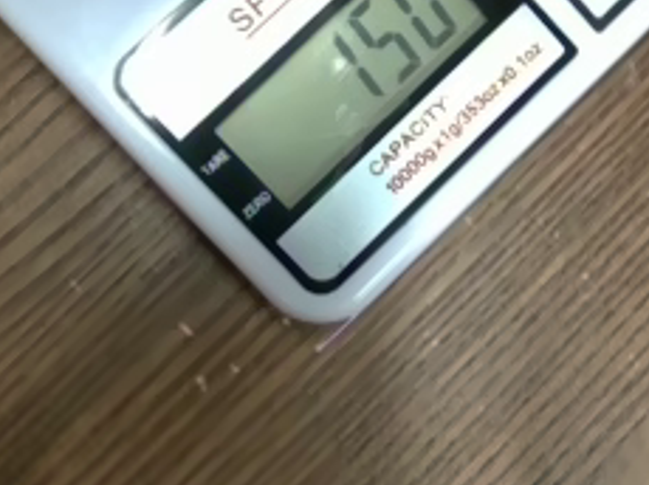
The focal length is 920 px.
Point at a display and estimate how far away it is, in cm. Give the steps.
Pixel: (407, 23)
Opposite edges: (312, 33), (388, 113)
Size in the image = √((388 - 312)² + (113 - 33)²) = 110 px
Physical size ≈ 2.0 cm
Distance from the camera = focal length × physical size / size in the image = 920 × 2.0 / 110 = 16.7 cm
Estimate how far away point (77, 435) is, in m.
0.175
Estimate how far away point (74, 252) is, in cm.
17.8
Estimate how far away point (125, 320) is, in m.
0.177
